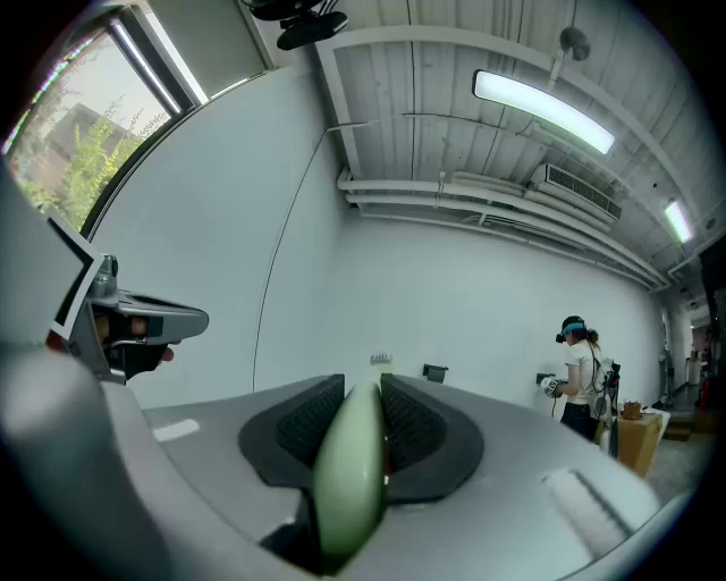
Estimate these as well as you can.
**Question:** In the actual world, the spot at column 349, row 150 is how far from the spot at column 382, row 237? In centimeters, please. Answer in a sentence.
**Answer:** Measured point to point, the spot at column 349, row 150 and the spot at column 382, row 237 are 93.0 centimeters apart.

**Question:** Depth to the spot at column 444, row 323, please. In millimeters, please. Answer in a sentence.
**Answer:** The spot at column 444, row 323 has a depth from the camera of 1377 millimeters.

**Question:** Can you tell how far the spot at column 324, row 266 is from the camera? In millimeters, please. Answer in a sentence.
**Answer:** The spot at column 324, row 266 lies at roughly 1631 millimeters from the camera.

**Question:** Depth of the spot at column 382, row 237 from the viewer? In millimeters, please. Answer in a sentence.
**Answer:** The estimated depth of the spot at column 382, row 237 from the camera is 1806 millimeters.

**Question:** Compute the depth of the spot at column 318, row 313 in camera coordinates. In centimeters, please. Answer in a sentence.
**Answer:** The spot at column 318, row 313 lies at roughly 158.4 centimeters from the camera.

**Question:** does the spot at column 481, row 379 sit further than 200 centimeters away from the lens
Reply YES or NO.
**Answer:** NO

